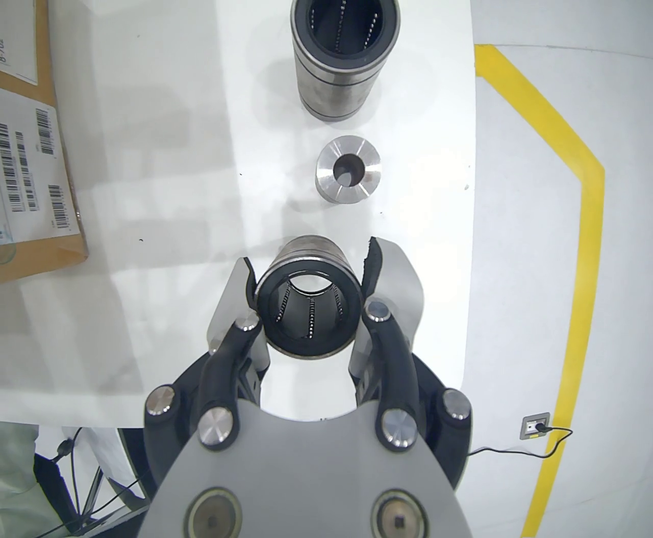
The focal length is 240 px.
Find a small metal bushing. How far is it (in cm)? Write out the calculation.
Position in the image: (348, 171)
Edges: (348, 135), (348, 203)
Apparent size = 203 - 135 = 68 px
Real size ≈ 3.8 cm
Distance from the camera = focal length * real size / apparent size = 240 * 3.8 / 68 = 13.4 cm
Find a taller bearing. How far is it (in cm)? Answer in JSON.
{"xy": [344, 56], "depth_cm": 11.0}
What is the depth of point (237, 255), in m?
0.20
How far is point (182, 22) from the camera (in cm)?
16.3
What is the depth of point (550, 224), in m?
0.77
